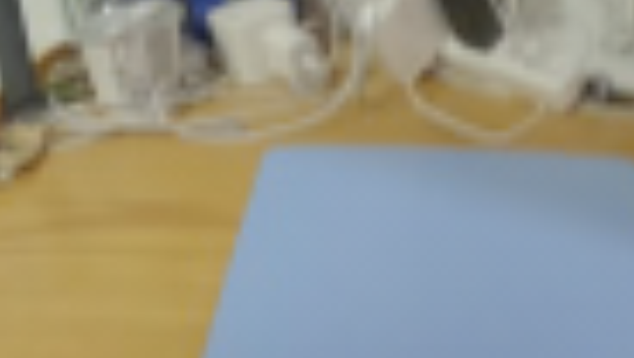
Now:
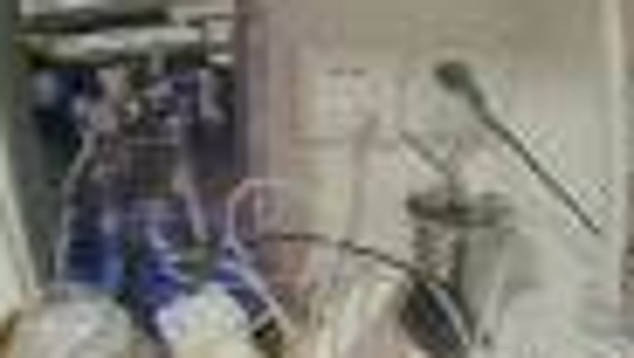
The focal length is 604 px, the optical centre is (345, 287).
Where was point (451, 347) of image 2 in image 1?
[485, 25]
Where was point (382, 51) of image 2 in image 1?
out of view
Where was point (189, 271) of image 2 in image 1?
out of view
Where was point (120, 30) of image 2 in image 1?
out of view
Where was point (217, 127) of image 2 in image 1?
out of view
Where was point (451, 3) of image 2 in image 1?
out of view
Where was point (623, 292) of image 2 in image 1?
out of view
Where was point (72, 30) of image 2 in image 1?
out of view
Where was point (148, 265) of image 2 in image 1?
out of view
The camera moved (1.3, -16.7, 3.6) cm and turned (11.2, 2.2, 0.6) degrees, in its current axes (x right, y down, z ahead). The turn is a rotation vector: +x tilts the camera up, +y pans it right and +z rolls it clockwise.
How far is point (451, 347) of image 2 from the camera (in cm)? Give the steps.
In image 1: (485, 25)
Lens distortion: too large to triangulate
Depth: about 45.5 cm
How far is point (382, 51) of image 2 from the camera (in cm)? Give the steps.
In image 1: out of view, so can't triangulate
Depth: about 48.5 cm
